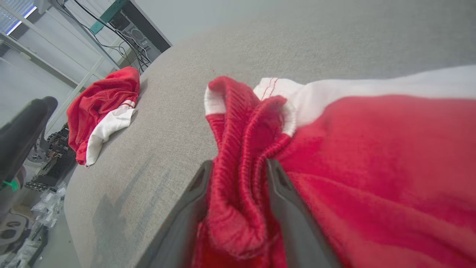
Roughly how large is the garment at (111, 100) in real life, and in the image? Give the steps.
Actual span ~ 19.7 cm
Edges: (70, 146), (138, 72)
Span in the image = sqrt((138 - 70)**2 + (146 - 72)**2) = 100 px
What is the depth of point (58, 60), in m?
1.833
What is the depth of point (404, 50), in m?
0.121
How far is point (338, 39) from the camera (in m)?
0.159
